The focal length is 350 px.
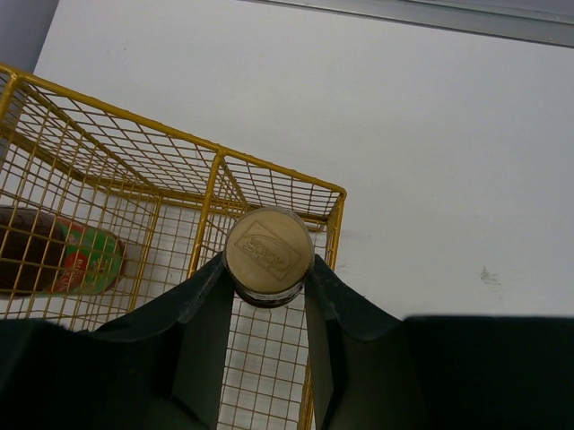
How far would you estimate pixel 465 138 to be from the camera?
1.136 ft

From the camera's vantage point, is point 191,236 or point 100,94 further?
point 100,94

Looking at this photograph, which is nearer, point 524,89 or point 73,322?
point 73,322

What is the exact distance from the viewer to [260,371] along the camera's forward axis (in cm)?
29.9

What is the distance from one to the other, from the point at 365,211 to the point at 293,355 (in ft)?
0.476

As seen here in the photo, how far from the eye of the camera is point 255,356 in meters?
0.302

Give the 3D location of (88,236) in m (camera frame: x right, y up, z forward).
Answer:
(-0.131, -0.011, 0.234)

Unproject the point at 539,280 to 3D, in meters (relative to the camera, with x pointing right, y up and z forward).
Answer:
(0.232, -0.055, 0.313)

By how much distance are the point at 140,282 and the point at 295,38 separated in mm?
297

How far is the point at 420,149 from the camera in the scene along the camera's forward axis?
0.344 meters

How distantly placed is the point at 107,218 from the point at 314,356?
28.5 cm

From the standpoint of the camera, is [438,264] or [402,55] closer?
[438,264]

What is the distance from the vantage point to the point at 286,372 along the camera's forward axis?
299mm

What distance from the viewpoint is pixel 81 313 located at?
0.301 m

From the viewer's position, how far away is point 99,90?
36.5cm

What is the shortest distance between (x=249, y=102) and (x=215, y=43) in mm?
82

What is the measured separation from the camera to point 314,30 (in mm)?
379

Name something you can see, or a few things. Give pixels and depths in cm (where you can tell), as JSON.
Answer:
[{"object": "gold wire rack", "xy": [280, 177]}, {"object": "held slim bottle", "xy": [267, 253], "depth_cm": 11.9}]
